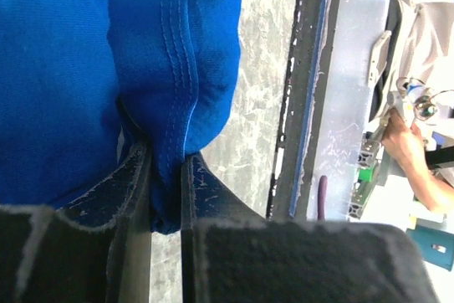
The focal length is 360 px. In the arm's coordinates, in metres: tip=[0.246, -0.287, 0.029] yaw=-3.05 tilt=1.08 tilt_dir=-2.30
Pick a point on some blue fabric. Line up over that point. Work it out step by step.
Blue fabric: pixel (65, 27)
Where the gripper would land: (168, 146)
Error right in the picture: about -0.049 m
Error up in the picture: about 0.050 m
Picture right, in the arm's axes = (cos(yaw), sin(yaw)) = (cos(-3.05), sin(-3.05)) = (-0.996, -0.091)
Picture up, in the arm's axes = (-sin(yaw), cos(yaw)) = (0.091, -0.996)
Move = error right * picture right + error up * picture up = -0.049 * (-0.996, -0.091) + 0.050 * (0.091, -0.996) = (0.053, -0.045) m
Target = tip + move = (0.246, -0.287) + (0.053, -0.045) = (0.299, -0.332) m
Length of the move = sqrt(0.053^2 + (-0.045)^2) = 0.070 m
Lined up to begin with (within 0.02 m)? 0.070 >= 0.02, so no
